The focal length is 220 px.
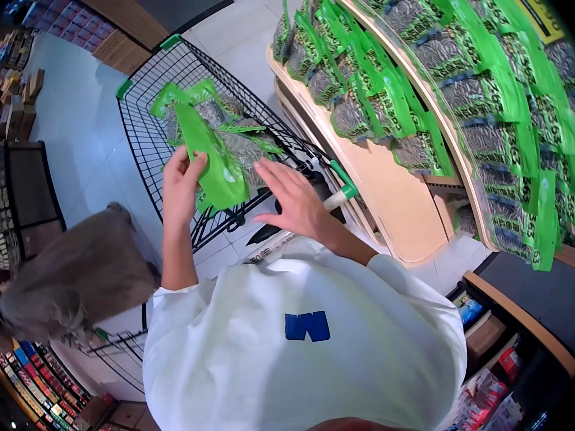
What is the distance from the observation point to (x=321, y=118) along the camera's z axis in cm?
67.2

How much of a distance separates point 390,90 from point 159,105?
0.93m

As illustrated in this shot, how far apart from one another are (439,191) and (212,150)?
2.536 feet

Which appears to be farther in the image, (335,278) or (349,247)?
(349,247)

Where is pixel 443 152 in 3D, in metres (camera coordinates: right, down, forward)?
(0.411, -0.163, 0.456)

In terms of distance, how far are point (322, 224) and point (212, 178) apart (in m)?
0.18

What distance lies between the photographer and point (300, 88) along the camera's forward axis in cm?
65.5

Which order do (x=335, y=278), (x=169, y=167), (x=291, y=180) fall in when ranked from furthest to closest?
1. (x=291, y=180)
2. (x=335, y=278)
3. (x=169, y=167)

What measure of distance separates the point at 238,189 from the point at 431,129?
510 mm

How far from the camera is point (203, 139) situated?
29.3cm

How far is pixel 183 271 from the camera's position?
0.33 m

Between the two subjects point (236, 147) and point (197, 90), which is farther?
point (197, 90)

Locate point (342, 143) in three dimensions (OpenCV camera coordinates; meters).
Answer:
(0.181, -0.236, 0.684)

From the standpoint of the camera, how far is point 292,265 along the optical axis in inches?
14.86

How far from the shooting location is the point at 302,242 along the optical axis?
1.683 ft

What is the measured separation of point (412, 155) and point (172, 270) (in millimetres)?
691

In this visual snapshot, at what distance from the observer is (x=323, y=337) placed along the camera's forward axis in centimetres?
22.7

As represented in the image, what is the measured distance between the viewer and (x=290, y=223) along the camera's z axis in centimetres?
35.3

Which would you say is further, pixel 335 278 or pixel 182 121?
pixel 335 278

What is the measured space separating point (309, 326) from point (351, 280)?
98mm

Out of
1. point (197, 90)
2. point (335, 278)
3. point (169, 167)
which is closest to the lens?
point (169, 167)

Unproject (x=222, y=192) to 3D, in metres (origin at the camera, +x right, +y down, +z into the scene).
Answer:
(-0.092, -0.033, 0.304)

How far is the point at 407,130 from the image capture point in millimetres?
475
